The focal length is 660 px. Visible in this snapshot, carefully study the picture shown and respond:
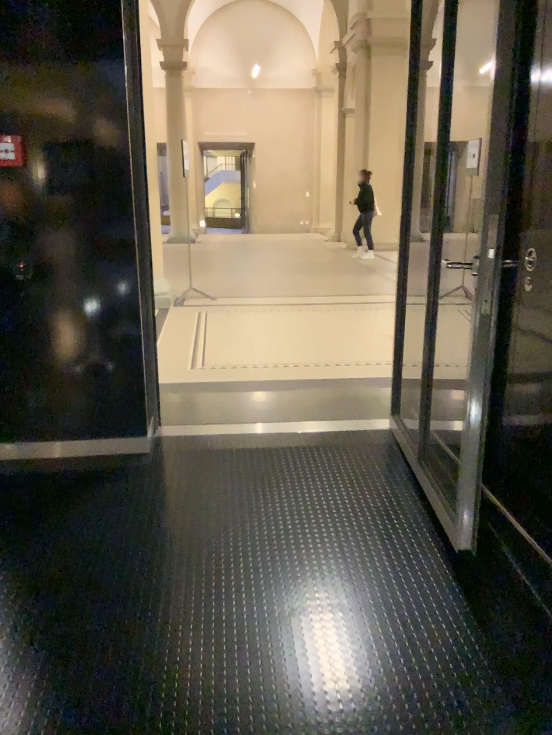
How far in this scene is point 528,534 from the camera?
238 cm

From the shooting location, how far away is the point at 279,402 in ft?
13.7

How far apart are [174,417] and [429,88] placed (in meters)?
2.26

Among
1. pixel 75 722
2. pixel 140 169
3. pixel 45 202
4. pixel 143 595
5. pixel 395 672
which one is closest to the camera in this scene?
pixel 75 722

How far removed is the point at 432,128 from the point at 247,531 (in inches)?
70.1

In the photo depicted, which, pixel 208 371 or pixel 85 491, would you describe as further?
pixel 208 371

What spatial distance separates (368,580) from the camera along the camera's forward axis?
2373 millimetres

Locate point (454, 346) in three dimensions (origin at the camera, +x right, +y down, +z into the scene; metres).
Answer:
(0.76, -0.09, 2.82)

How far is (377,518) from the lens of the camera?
277 centimetres

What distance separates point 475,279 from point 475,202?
0.25m

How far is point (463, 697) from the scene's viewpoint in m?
1.87

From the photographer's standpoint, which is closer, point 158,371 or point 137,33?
point 137,33

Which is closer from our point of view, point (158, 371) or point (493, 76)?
point (493, 76)

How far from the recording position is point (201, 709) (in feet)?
5.98

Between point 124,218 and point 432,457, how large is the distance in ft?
6.03

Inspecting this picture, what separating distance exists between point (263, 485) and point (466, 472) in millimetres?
1067

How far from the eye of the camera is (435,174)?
267 cm

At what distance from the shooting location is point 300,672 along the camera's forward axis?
1954 millimetres

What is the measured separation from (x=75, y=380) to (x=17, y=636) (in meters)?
1.36

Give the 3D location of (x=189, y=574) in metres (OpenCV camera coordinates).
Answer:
(-0.32, 0.76, 2.41)

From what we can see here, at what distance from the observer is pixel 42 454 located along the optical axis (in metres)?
3.22

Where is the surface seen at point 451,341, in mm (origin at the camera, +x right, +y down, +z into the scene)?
(752, -114, 2826)

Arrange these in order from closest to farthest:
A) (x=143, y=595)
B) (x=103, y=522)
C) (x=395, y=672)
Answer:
(x=395, y=672), (x=143, y=595), (x=103, y=522)
